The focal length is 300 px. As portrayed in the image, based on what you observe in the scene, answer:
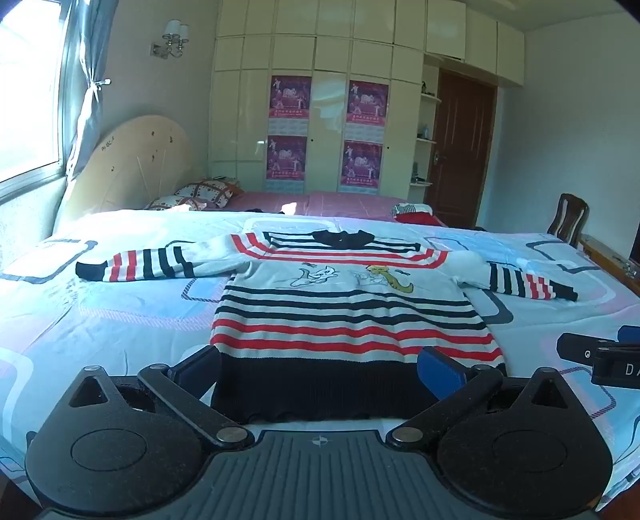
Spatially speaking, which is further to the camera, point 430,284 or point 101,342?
point 430,284

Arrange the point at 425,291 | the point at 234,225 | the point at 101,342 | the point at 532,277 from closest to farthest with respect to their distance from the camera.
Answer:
the point at 101,342
the point at 425,291
the point at 532,277
the point at 234,225

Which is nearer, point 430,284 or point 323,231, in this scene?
point 430,284

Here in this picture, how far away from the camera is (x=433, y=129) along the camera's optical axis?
3097 mm

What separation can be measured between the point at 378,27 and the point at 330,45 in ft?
1.766

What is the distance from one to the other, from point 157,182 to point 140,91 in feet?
2.159

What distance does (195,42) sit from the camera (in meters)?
1.830

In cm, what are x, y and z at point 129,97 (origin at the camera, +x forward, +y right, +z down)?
(127.4, -114.3, -107.4)

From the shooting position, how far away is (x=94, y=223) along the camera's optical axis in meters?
0.757

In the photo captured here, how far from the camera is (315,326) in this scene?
427mm

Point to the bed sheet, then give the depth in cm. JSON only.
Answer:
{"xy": [120, 316], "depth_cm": 39.1}

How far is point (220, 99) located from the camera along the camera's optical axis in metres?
2.507

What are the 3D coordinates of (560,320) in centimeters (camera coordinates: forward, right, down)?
(47.2, 49.9, 8.9)

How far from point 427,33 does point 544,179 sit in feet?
6.396

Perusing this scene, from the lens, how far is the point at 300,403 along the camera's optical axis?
0.966 feet

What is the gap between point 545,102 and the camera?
2.086 meters

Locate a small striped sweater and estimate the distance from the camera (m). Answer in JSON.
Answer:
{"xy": [344, 316], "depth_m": 0.453}

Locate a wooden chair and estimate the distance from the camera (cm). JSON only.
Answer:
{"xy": [568, 218], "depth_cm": 200.6}

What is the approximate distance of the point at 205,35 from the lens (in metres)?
1.952

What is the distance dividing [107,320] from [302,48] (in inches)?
117.67
